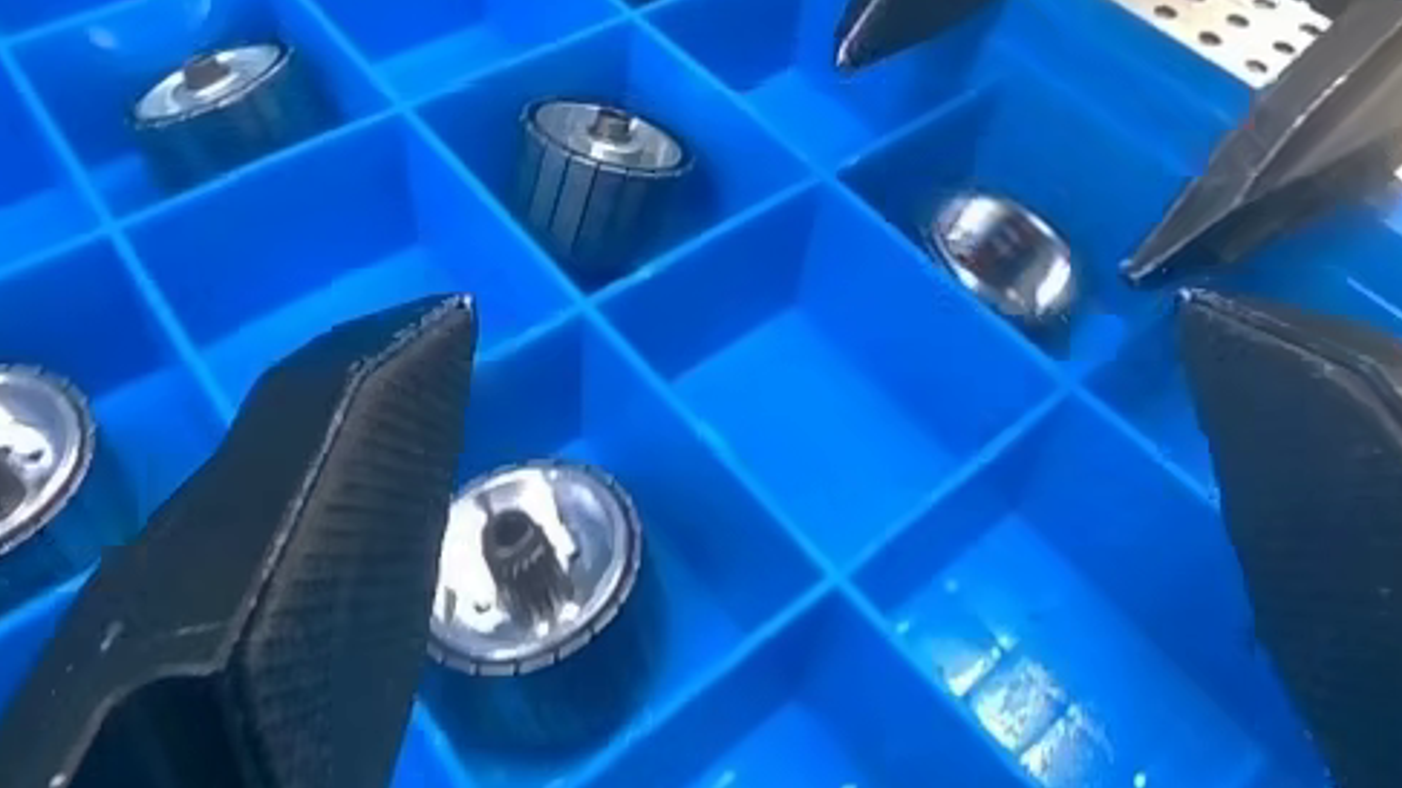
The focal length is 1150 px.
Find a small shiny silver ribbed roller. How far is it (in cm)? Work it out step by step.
Location: (601, 171)
Endpoints: (522, 144), (655, 220)
Span in the image = √((655 − 522)² + (220 − 144)²) = 153 px
Physical span ≈ 3.0 cm
Distance = focal length × physical span / span in the image = 1150 × 3.0 / 153 = 22.5 cm
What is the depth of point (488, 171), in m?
0.230
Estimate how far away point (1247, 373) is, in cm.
9.2
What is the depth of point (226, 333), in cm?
20.9
